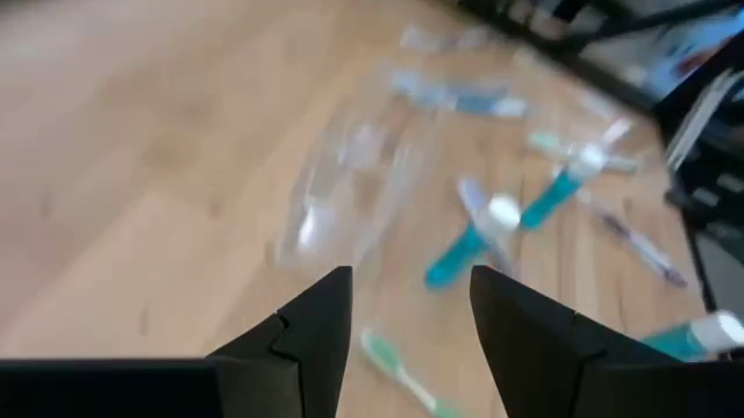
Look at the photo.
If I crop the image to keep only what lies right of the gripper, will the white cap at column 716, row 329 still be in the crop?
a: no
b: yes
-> b: yes
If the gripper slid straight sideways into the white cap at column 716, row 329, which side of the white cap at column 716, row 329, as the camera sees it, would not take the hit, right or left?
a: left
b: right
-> b: right
